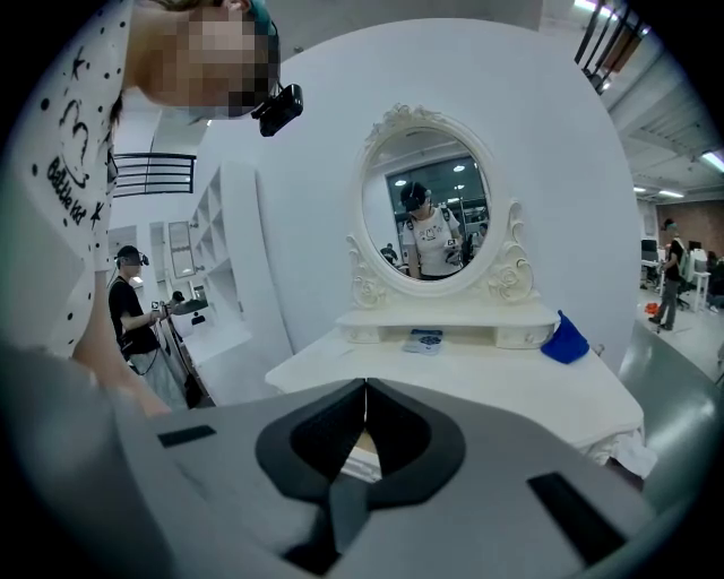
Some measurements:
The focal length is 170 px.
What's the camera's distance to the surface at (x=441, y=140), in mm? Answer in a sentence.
From where the picture was taken, the surface at (x=441, y=140) is about 436 millimeters away.
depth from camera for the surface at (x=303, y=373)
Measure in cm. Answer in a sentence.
The estimated depth of the surface at (x=303, y=373) from the camera is 49.5 centimeters.
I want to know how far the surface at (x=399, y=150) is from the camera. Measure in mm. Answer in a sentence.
Measured from the camera, the surface at (x=399, y=150) is 510 millimeters away.
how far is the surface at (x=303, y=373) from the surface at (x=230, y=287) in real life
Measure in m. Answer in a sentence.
Taking depth into account, the surface at (x=230, y=287) and the surface at (x=303, y=373) are 1.385 meters apart.
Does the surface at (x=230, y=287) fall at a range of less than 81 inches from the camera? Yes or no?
Yes
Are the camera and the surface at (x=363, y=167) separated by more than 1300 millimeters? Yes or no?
No
